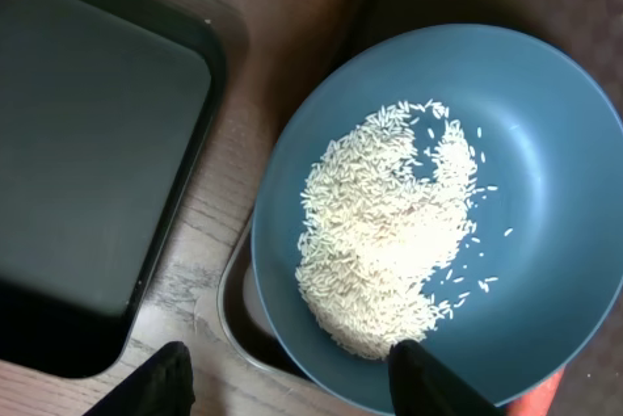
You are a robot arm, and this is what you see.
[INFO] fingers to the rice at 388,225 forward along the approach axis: 0.147 m
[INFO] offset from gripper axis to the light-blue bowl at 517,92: right by 0.120 m, then up by 0.030 m
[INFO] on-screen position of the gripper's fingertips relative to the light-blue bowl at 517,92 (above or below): below
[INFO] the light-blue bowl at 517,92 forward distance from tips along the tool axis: 0.159 m
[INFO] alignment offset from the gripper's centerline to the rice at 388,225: right by 0.057 m, then down by 0.043 m
